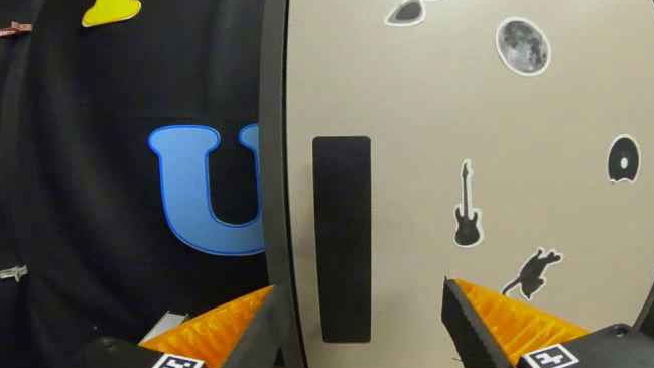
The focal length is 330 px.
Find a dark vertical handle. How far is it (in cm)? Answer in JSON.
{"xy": [342, 239], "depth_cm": 20.5}
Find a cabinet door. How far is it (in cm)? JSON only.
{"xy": [475, 173], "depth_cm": 21.1}
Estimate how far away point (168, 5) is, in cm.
65.6
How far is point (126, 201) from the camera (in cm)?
62.5
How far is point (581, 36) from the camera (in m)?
0.217
